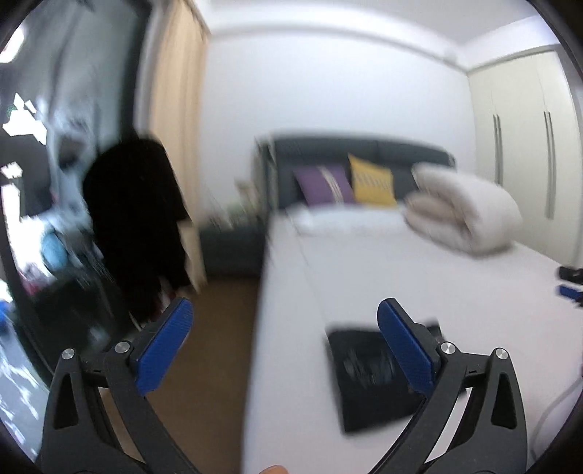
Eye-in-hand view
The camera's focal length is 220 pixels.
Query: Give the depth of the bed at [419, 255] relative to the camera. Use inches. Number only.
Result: 35.9
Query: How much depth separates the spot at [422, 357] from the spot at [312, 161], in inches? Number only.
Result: 66.6
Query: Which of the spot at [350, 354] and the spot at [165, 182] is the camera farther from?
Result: spot at [165, 182]
